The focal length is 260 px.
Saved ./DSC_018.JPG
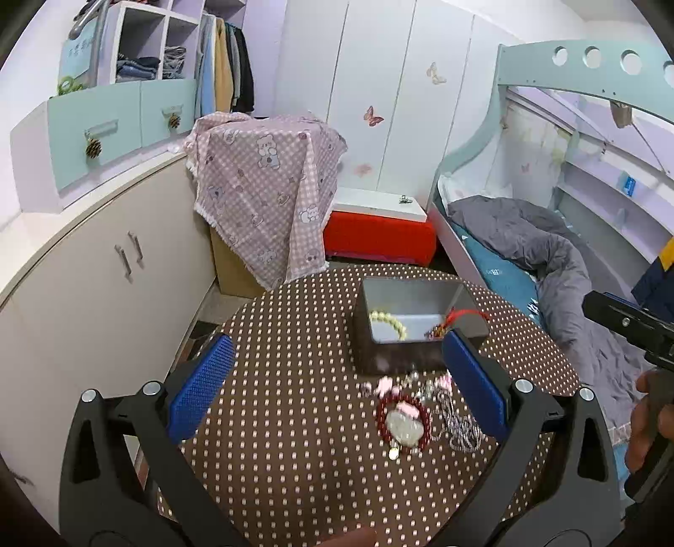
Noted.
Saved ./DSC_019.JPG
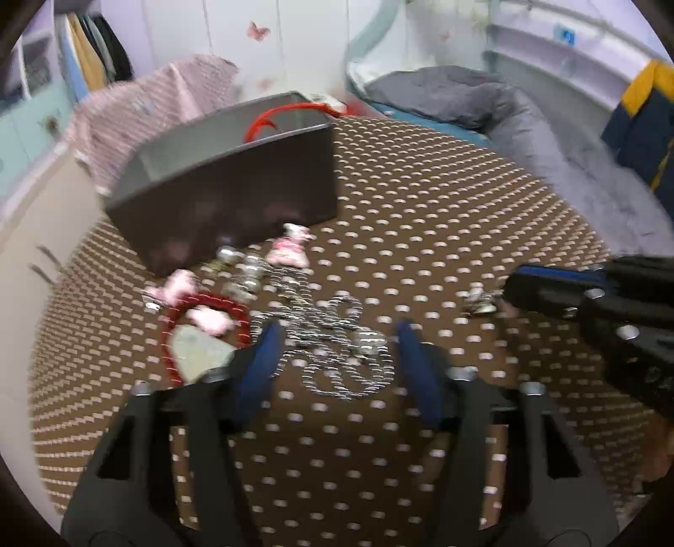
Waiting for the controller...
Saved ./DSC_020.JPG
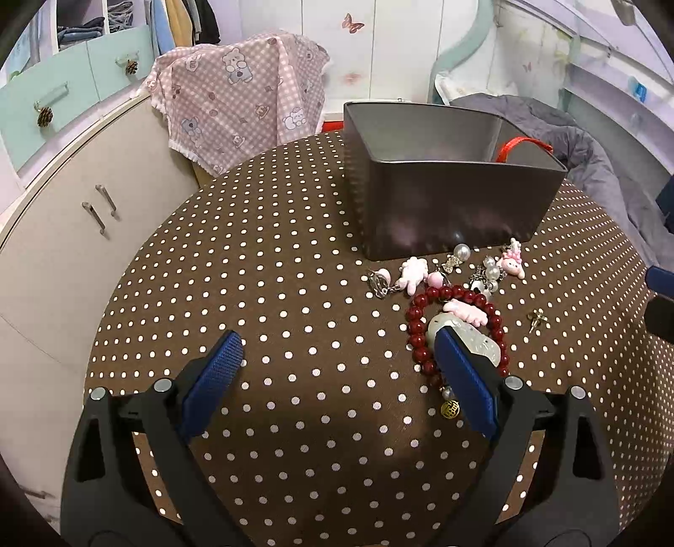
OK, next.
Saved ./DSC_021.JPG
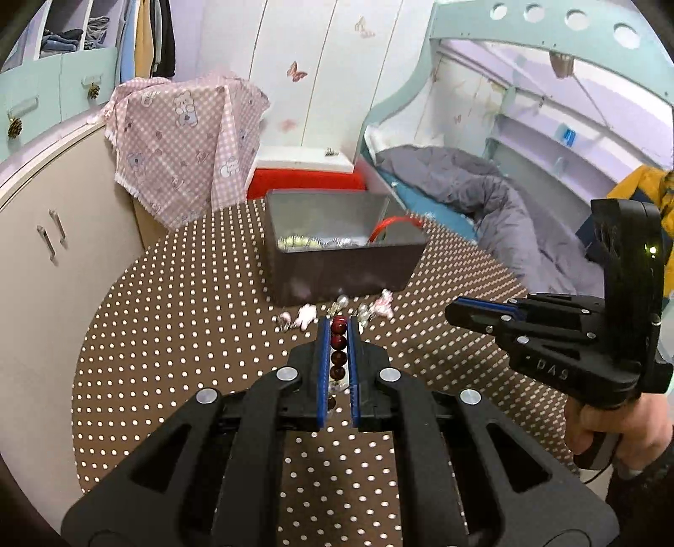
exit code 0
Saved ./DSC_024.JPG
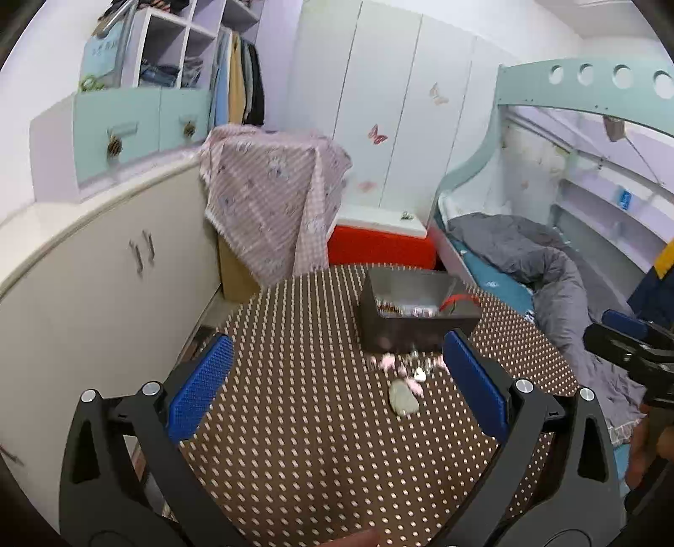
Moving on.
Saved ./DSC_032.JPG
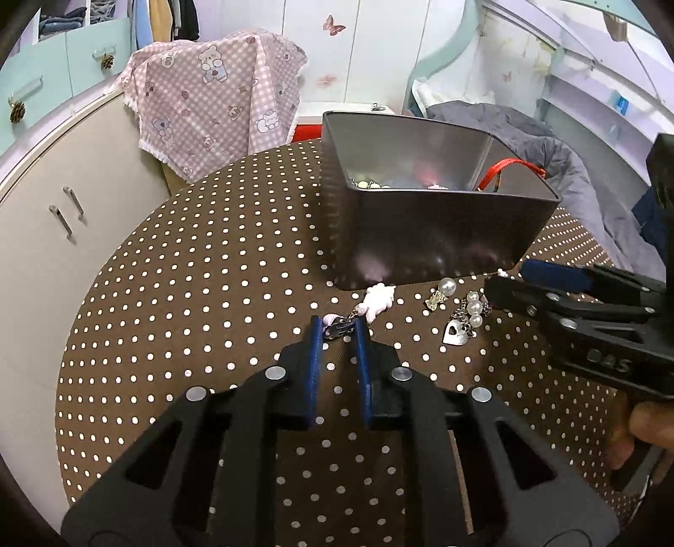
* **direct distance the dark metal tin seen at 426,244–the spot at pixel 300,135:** 124 cm
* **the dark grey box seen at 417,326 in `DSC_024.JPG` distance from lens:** 28 cm
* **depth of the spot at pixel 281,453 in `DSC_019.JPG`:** 9 cm
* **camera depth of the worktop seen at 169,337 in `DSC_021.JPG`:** 18 cm
